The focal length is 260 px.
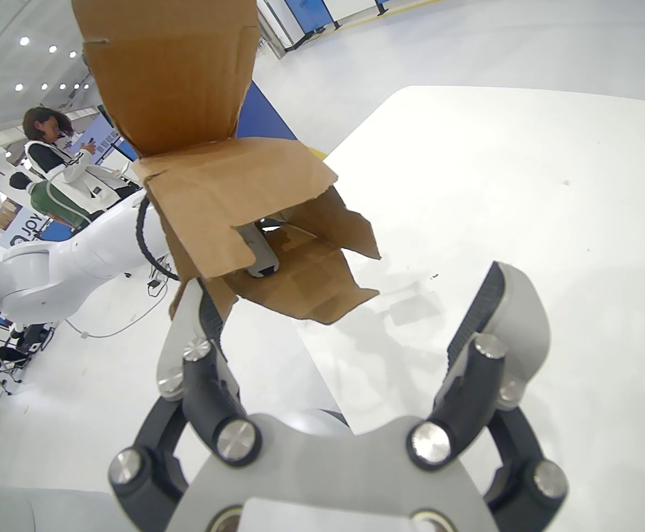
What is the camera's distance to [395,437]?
5.8cm

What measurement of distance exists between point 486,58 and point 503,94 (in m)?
1.914

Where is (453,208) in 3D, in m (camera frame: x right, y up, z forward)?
(0.209, 0.090, 0.398)

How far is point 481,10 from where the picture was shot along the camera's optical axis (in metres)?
2.170

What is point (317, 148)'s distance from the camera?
242.4 centimetres

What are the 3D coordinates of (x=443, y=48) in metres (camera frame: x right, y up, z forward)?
(1.066, 1.896, 2.151)

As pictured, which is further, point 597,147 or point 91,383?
point 91,383

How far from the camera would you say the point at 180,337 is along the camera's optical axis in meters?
0.089

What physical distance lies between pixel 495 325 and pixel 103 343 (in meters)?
3.473

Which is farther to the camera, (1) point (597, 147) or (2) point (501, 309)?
(1) point (597, 147)

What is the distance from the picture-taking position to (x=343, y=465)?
0.178ft

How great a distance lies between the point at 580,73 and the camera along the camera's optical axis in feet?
4.061

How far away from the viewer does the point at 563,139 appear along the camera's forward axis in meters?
0.357

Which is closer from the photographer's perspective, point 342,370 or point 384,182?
point 342,370

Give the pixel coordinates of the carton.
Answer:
(229,205)

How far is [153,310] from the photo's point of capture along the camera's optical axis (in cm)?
241.0

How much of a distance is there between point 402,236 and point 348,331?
17.5cm

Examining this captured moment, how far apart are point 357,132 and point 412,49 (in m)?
2.644
